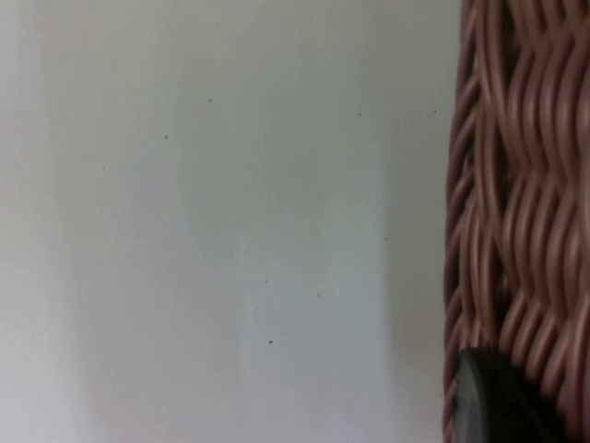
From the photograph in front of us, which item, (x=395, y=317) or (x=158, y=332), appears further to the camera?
(x=395, y=317)

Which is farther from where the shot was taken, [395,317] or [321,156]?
[395,317]

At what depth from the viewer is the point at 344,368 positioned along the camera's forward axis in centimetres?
24.9

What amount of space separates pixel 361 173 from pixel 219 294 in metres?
0.079

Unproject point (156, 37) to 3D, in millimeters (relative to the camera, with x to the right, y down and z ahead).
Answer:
(-50, -68, 200)

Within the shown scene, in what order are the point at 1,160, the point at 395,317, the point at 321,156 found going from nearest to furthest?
the point at 1,160, the point at 321,156, the point at 395,317

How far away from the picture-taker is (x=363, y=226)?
244 millimetres

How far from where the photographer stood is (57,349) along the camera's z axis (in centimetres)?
20.0

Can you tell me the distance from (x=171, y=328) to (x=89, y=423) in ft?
0.144

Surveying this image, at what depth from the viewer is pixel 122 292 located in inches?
8.12

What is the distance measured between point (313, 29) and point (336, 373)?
0.144 metres

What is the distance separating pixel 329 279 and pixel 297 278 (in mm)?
15

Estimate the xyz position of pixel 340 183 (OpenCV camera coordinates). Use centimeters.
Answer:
(1.8, -2.0, 23.7)

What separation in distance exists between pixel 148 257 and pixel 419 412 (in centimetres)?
14.9

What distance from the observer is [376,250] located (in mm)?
248

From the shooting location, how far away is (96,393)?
207 millimetres

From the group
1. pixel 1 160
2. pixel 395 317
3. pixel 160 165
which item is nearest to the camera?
pixel 1 160

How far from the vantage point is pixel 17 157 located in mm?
187

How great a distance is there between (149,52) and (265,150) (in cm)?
5.5

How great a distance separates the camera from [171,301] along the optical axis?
21.4 centimetres

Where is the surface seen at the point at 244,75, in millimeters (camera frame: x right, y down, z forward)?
(-20, -59, 215)

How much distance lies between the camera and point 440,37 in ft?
0.813
